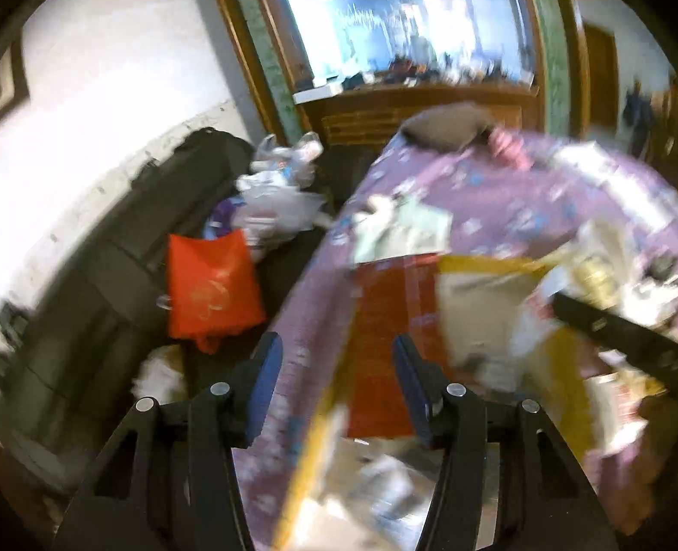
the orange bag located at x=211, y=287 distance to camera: 622 millimeters
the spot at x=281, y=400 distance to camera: 199 millimeters
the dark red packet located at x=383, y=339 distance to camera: 172 millimeters
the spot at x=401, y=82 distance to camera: 943 millimeters
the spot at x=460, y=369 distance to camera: 165 millimeters
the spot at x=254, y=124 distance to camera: 1420 millimeters
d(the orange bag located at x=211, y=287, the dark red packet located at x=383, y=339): 573 millimeters
